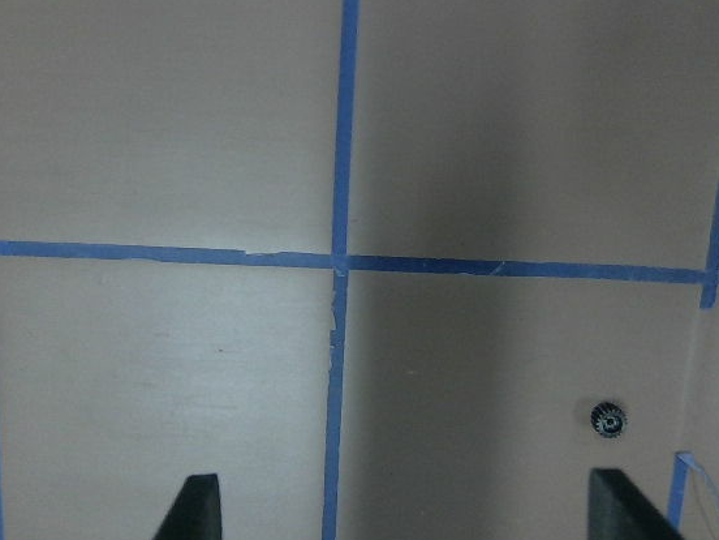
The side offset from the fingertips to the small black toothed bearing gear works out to 6.0 inches right.
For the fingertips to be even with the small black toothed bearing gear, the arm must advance 8.8 inches.
